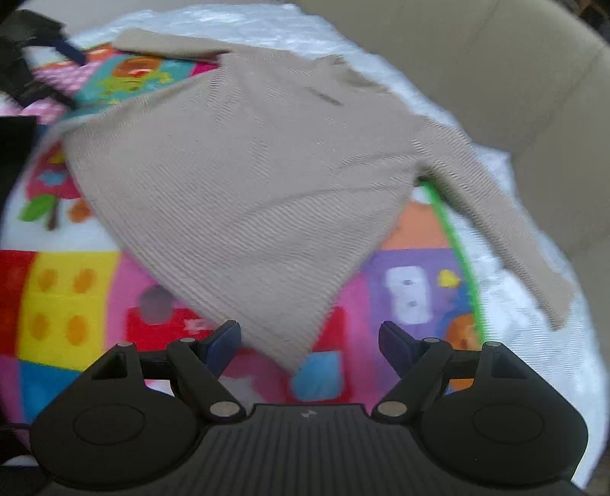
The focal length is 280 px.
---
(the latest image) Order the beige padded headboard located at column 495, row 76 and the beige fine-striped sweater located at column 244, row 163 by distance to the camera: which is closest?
The beige fine-striped sweater.
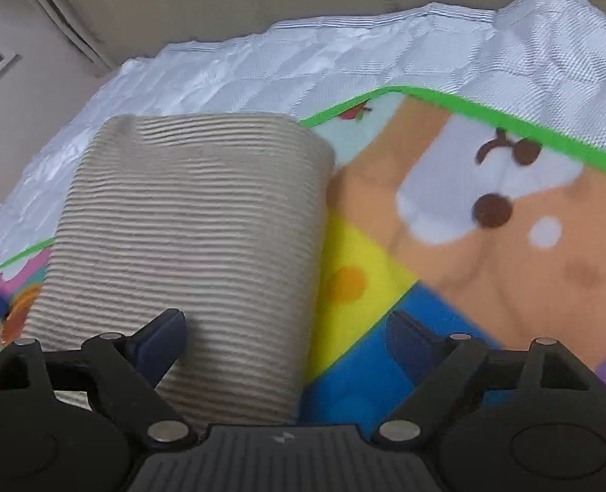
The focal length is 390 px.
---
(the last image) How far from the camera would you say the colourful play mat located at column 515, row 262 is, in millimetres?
163 mm.
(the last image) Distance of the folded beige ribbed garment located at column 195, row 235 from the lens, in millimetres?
160 mm.
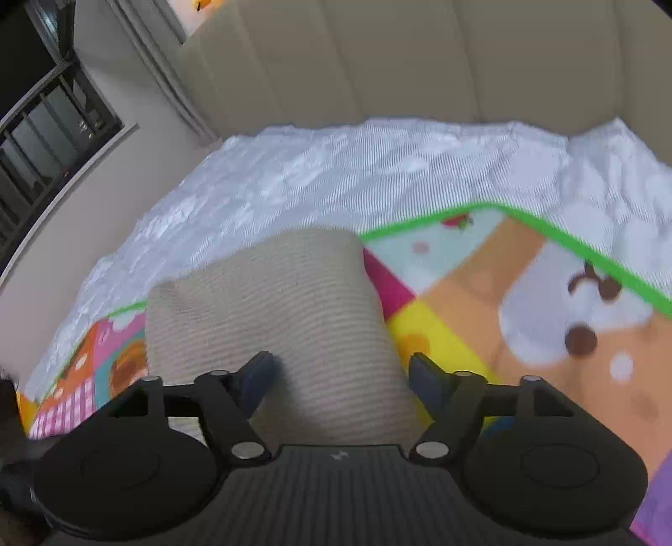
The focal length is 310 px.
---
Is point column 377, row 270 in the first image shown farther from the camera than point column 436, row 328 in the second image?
Yes.
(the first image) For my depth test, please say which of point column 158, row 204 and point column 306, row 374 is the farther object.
Point column 158, row 204.
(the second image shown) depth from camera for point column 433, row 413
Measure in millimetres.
64 mm.
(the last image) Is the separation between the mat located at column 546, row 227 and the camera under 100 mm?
No.
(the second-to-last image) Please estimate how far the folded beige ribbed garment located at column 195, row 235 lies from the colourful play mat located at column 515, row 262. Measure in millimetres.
144 mm.
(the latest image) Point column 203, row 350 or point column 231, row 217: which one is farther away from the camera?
Point column 231, row 217.
